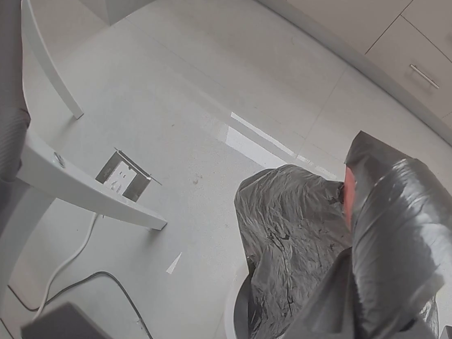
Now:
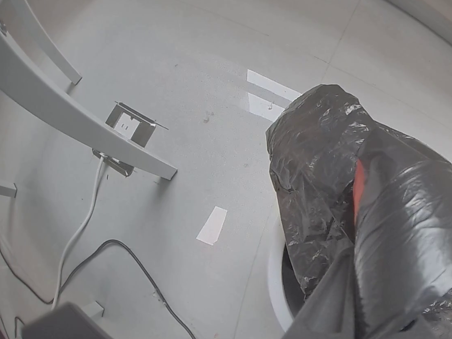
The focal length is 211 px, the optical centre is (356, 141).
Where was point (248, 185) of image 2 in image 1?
[226, 242]
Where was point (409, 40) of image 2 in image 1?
[380, 116]
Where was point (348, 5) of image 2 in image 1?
[330, 80]
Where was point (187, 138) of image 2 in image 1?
[178, 195]
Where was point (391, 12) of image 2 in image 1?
[368, 87]
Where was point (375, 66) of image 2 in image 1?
[346, 142]
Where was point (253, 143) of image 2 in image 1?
[233, 207]
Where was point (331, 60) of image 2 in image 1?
[308, 135]
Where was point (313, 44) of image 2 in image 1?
[294, 119]
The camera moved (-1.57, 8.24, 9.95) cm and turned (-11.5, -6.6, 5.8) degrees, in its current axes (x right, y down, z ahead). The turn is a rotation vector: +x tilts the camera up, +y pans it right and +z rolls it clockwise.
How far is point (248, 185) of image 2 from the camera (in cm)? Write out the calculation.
In image 1: (226, 242)
Lens distortion: too large to triangulate
Depth ≈ 36.7 cm
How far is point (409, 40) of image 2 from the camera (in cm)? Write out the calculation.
In image 1: (380, 116)
Lens distortion: too large to triangulate
Depth ≈ 72.2 cm
